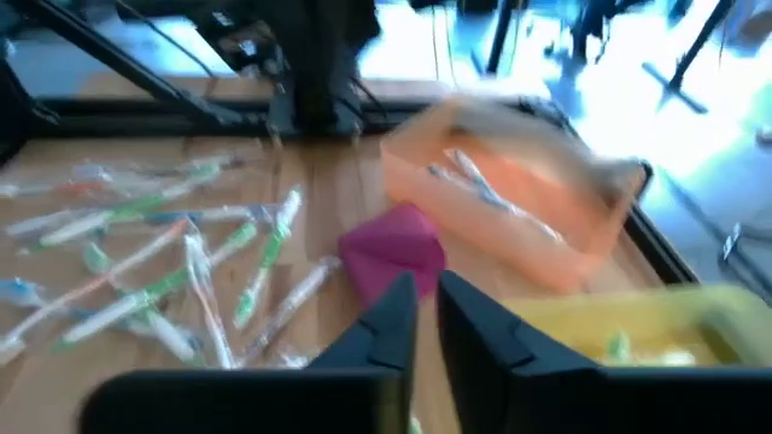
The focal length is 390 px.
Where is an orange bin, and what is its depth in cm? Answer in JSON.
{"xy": [556, 263], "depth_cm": 36.9}
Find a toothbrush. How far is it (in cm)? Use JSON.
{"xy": [250, 295], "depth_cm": 35.4}
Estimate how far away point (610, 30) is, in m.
3.22
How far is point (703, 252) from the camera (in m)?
1.64
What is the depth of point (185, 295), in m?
0.35
